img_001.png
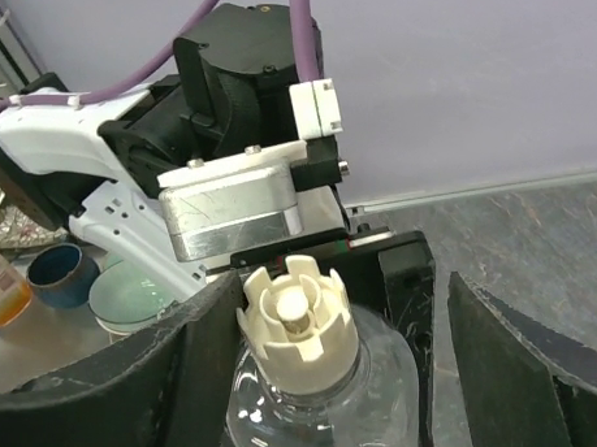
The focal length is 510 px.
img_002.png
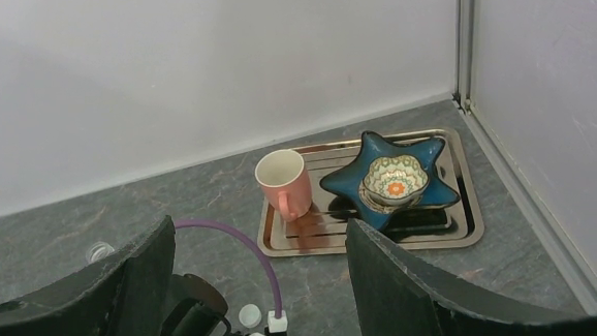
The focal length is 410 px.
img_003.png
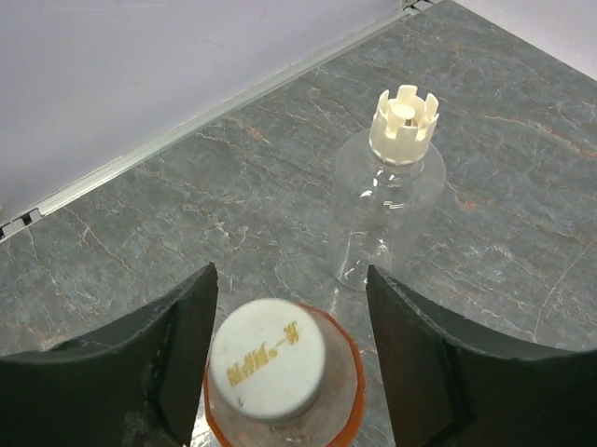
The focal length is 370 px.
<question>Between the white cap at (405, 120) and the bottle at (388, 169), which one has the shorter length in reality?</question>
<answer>The white cap.</answer>
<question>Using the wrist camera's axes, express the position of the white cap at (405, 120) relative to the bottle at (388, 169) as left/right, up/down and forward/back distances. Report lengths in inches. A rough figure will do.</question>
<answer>0 in right, then 1 in up, then 1 in back.</answer>
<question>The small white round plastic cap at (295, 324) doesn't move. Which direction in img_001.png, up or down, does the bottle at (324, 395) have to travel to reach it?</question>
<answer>Up.</answer>
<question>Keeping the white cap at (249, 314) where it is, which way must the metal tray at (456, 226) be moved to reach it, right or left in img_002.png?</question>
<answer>Left.</answer>
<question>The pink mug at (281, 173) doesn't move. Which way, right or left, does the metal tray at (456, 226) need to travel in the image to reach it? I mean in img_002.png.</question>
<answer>Left.</answer>
